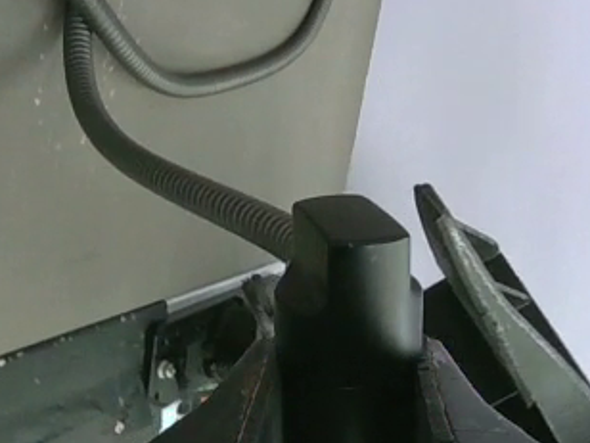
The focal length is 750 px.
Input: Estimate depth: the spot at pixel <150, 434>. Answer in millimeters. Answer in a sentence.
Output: The scene depth at the spot at pixel <150, 434> is 547 millimeters.
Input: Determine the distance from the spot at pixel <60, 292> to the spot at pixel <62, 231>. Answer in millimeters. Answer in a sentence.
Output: The estimated distance from the spot at pixel <62, 231> to the spot at pixel <60, 292> is 38 millimeters.
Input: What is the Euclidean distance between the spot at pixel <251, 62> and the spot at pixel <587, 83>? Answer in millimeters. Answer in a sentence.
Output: The vector from the spot at pixel <251, 62> to the spot at pixel <587, 83> has a length of 371 millimeters.
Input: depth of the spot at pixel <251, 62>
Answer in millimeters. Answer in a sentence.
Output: The distance between the camera and the spot at pixel <251, 62> comes out to 564 millimeters.
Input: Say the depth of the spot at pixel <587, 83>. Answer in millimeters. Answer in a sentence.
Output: The spot at pixel <587, 83> has a depth from the camera of 741 millimeters.
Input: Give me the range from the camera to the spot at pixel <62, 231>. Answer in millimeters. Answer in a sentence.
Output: The spot at pixel <62, 231> lies at roughly 423 millimeters from the camera.
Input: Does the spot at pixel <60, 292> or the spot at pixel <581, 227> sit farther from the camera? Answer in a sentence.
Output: Given the spot at pixel <60, 292> and the spot at pixel <581, 227>, the farther one from the lens is the spot at pixel <581, 227>.
